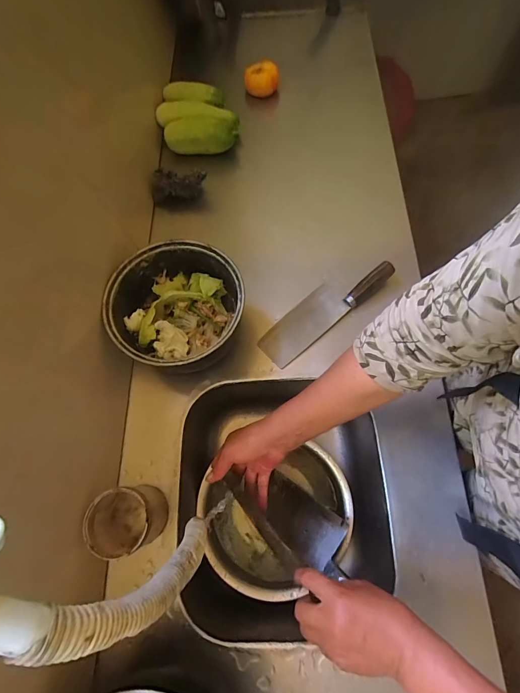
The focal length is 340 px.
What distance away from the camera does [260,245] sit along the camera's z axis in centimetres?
84.7

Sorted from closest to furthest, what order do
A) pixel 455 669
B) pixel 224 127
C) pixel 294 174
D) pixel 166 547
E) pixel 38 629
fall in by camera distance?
pixel 38 629 < pixel 455 669 < pixel 166 547 < pixel 224 127 < pixel 294 174

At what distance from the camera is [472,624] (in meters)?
0.464

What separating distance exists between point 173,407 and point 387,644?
0.399 metres

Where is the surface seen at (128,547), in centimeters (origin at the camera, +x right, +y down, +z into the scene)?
(-18.2, 27.9, 46.9)

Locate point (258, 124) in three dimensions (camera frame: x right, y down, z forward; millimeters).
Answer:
(-3, -529, 805)

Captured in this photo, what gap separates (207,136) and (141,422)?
0.581m

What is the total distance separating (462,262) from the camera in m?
0.293

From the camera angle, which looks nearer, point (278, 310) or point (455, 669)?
point (455, 669)

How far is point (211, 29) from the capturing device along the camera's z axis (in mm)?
930

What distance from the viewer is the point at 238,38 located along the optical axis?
965mm

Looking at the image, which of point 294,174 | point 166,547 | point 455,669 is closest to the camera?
point 455,669

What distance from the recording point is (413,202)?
1745mm

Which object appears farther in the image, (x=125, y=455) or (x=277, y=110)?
(x=277, y=110)

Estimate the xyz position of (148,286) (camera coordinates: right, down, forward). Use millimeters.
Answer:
(-196, -104, 592)

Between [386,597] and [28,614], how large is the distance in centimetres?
34.0

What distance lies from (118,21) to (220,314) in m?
0.953

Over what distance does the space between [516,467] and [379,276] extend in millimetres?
366

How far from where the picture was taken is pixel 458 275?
0.287 metres

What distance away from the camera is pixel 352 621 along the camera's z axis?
0.329 metres

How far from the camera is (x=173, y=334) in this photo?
0.542 m

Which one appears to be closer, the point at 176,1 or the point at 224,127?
the point at 224,127

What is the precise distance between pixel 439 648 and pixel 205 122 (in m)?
0.884
